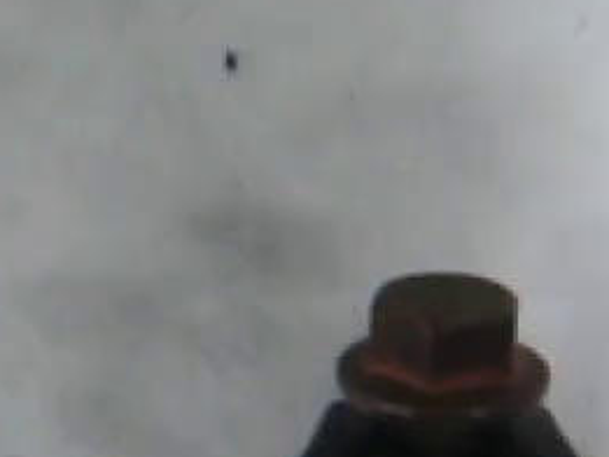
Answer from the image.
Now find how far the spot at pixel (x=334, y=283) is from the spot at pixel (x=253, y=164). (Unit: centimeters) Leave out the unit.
1.9

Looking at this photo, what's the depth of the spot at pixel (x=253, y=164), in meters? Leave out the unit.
0.150

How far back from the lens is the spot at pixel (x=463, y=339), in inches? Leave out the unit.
3.9

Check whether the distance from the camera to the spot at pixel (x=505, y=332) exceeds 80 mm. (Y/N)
Y

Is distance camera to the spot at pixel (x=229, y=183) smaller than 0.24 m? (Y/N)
Y

